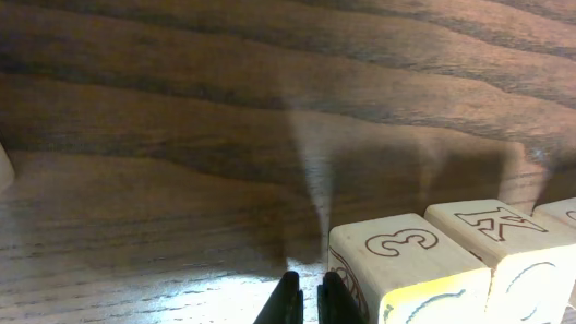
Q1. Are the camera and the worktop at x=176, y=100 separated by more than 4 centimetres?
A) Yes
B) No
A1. A

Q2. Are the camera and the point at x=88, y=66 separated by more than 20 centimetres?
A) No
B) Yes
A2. A

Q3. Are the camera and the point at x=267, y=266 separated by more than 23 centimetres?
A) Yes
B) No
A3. B

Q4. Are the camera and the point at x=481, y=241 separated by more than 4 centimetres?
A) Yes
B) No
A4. A

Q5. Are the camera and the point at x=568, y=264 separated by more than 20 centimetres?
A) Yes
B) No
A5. B

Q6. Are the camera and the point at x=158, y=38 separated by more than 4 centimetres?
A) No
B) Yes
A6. B

